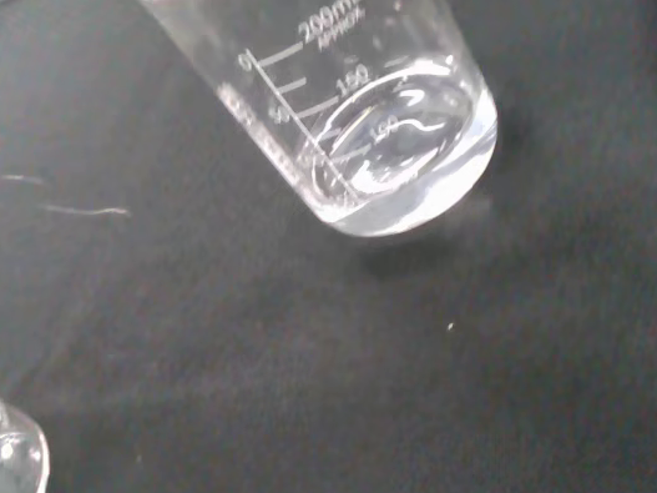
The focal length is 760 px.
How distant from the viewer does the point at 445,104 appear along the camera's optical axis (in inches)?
8.20

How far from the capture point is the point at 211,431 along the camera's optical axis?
8.37 inches

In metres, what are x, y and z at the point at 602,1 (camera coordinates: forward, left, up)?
(0.238, -0.084, 0.075)

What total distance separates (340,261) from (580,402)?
8.5cm

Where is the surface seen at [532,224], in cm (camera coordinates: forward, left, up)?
(20.0, -5.3, 0.6)

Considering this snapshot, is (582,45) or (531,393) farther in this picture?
(582,45)

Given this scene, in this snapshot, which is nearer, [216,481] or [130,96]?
[216,481]

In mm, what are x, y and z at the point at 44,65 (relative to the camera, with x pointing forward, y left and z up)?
(444, 165, 105)

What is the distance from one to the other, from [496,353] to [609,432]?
1.27 inches

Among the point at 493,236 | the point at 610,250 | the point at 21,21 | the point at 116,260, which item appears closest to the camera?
the point at 610,250

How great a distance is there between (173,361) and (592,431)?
0.130 metres

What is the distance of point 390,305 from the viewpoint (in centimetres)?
20.8

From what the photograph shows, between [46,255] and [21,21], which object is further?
[21,21]

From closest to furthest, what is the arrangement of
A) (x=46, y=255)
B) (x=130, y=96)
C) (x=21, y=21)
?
1. (x=46, y=255)
2. (x=130, y=96)
3. (x=21, y=21)

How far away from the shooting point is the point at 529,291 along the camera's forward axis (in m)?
0.188

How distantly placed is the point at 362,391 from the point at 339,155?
0.063m

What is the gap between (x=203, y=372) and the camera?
228 millimetres

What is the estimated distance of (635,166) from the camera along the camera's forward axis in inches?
7.68

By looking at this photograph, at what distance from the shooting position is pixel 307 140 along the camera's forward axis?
20.4 centimetres

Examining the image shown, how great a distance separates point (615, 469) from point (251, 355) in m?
0.106

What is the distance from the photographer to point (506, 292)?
19.1cm

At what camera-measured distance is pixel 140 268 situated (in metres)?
0.277

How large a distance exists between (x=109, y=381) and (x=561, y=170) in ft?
0.507
